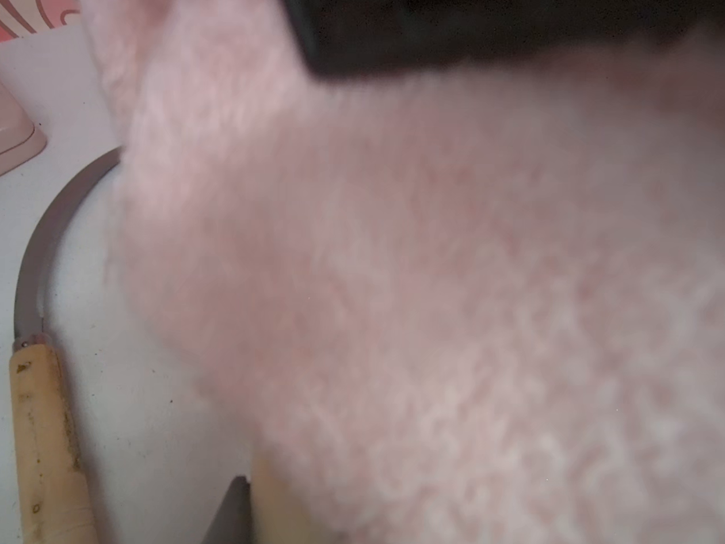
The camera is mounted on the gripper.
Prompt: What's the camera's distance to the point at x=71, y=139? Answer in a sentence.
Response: Looking through the camera, the point at x=71, y=139 is about 26.2cm away.

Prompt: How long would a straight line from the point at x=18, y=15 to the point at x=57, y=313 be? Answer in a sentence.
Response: The estimated distance from the point at x=57, y=313 to the point at x=18, y=15 is 36.8cm.

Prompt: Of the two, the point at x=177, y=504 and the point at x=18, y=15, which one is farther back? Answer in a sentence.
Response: Given the point at x=177, y=504 and the point at x=18, y=15, the farther one from the lens is the point at x=18, y=15.

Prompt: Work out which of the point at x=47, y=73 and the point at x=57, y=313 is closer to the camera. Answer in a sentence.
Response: In the depth comparison of the point at x=47, y=73 and the point at x=57, y=313, the closer one is the point at x=57, y=313.

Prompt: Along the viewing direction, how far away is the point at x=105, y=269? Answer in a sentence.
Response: The point at x=105, y=269 has a depth from the camera of 20.6cm.

